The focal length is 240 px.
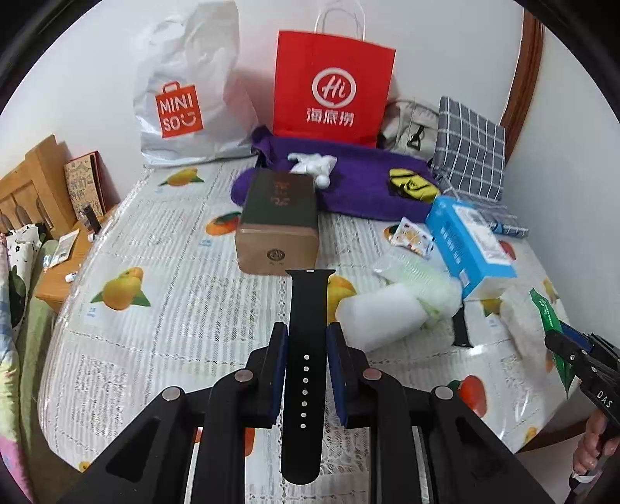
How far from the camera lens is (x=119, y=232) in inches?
10.73

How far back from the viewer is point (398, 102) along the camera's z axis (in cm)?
40.1

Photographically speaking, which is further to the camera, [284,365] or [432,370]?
[432,370]

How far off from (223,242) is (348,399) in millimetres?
255

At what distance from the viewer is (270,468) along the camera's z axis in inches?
5.37

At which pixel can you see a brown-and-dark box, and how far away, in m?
[277, 225], 0.217 m

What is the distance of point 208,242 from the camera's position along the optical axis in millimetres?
278

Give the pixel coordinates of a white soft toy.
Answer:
(314,165)

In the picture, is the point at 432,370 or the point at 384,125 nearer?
the point at 432,370

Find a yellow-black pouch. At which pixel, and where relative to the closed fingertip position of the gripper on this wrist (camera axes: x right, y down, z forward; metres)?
(412, 184), offset (0.198, -0.191, 0.257)

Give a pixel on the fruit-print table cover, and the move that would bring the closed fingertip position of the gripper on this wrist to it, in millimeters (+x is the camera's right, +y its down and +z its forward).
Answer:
(155, 248), offset (-194, -61, 131)

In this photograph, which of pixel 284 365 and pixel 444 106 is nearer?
pixel 284 365

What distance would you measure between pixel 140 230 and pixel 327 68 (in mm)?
425

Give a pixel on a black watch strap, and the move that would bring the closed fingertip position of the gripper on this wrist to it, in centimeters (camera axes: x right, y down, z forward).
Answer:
(306,310), offset (0.1, -1.4, -1.2)

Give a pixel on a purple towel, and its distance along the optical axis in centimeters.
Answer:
[360, 182], 40.7 centimeters

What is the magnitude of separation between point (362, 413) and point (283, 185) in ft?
0.813

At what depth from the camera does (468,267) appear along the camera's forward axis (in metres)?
0.251

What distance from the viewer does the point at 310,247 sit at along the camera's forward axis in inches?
8.99

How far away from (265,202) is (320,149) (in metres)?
0.281

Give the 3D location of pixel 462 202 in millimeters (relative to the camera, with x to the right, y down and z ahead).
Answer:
(252, -107, 312)

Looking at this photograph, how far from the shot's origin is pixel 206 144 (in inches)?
14.27

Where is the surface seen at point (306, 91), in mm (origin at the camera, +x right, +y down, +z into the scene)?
(1, -340, 363)

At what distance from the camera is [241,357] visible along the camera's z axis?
0.195 meters
